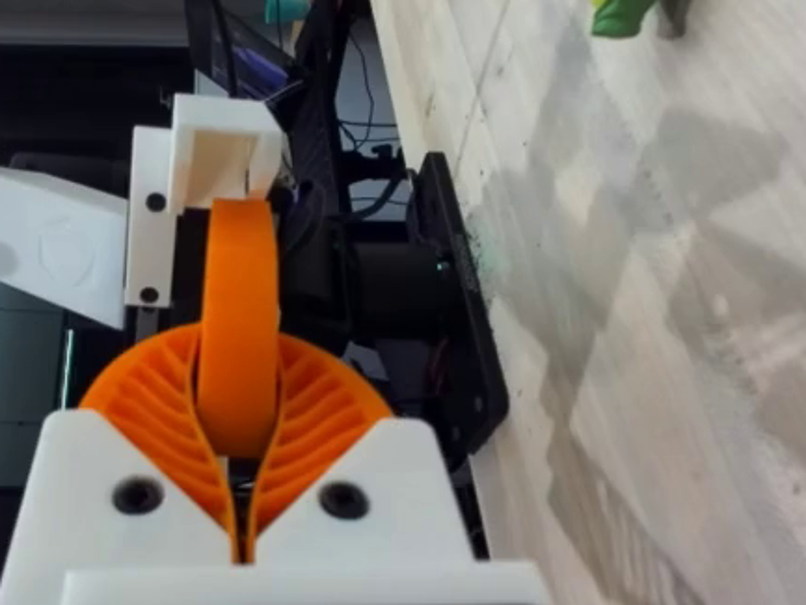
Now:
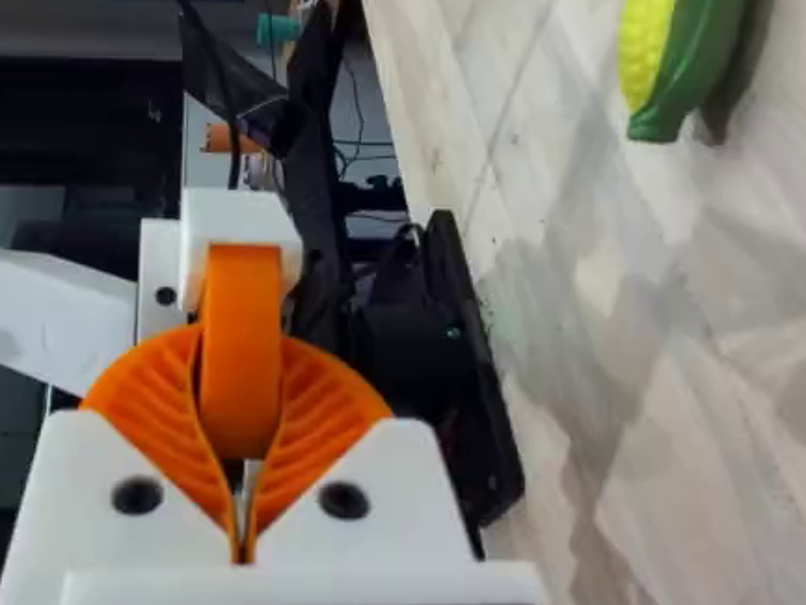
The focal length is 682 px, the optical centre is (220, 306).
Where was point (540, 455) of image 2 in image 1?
[522, 373]
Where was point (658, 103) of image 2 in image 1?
out of view
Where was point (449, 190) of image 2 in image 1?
[442, 133]
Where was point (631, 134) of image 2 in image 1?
[595, 31]
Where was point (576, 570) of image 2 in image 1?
[552, 481]
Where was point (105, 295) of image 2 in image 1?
[98, 209]
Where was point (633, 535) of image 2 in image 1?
[605, 433]
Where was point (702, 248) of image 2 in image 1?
[665, 142]
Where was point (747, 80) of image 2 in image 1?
out of view
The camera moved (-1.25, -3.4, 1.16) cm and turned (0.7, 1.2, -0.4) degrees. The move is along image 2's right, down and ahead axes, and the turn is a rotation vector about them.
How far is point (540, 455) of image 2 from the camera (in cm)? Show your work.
Same point in image 1: (522, 373)
Lens distortion: small
Corrected for the turn = (522, 373) rotated by (-0.7, -1.2, 0.4) degrees = (505, 383)
Disparity in y = 383 - 455 = -72 px
Pixels from centre = 383 - 306 = 77 px
Depth = (focal length * move down - pixels from centre * move ahead) / disparity = (682 * (-3.4) - 77 * 1.16) / (-72) = (-2318.8 - 89.32) / (-72) = -2408.12 / (-72) = 33.4 cm
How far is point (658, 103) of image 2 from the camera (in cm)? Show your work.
Same point in image 1: out of view, so can't triangulate
Depth by eye ~ 21.6 cm
